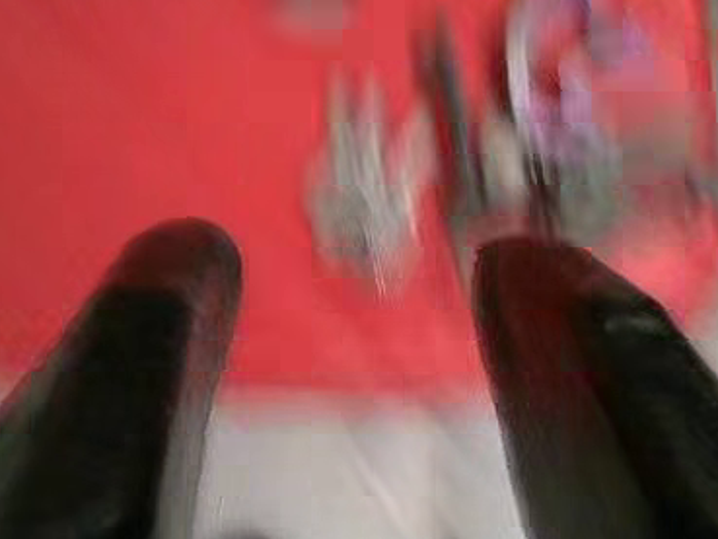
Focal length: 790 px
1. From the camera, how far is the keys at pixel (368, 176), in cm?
Around 24.1 cm.
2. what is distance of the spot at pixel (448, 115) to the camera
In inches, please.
Around 9.7 in.
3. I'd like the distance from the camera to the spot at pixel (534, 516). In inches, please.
Around 3.3 in.
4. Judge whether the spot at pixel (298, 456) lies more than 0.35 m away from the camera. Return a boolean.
True
